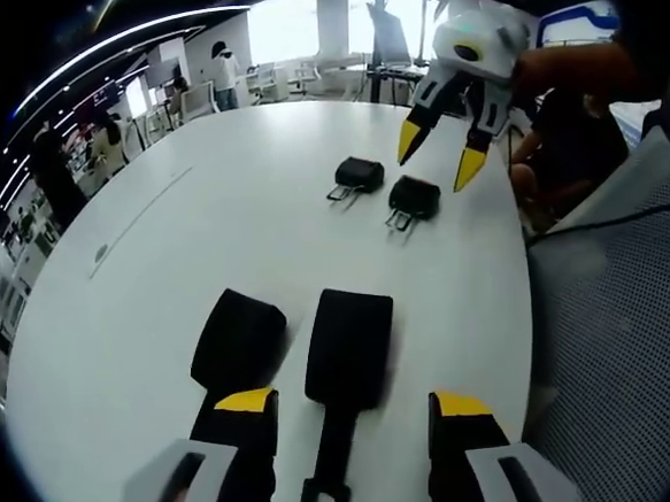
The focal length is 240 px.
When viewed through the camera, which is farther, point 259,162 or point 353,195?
point 259,162

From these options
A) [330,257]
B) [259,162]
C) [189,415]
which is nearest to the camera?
[189,415]

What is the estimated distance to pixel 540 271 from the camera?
0.185 metres

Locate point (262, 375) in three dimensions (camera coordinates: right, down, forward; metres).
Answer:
(-0.052, 0.086, 0.151)

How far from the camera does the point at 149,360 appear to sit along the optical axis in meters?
0.158

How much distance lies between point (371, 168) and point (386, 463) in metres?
0.292

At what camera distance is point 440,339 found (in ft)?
0.532

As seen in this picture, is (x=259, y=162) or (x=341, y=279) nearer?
(x=341, y=279)

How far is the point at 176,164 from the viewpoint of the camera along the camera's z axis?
43.8 cm

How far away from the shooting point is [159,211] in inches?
12.34

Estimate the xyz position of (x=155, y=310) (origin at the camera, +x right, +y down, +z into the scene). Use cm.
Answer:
(-18.3, 5.4, 19.4)

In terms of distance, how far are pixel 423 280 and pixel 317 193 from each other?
0.164m

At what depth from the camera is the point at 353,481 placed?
100mm

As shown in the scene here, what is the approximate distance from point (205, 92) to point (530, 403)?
3.465m

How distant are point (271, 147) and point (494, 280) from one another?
0.404 metres

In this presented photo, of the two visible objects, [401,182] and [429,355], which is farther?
[401,182]

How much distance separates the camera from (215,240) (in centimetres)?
25.1

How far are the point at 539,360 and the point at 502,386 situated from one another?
0.183 feet

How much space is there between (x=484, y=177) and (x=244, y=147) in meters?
0.432

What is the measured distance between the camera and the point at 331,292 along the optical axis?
0.159 meters

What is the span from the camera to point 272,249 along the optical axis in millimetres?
233

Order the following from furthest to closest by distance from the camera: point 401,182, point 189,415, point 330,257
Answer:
point 401,182, point 330,257, point 189,415

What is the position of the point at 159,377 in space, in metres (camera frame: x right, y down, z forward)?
(-0.154, 0.101, 0.148)
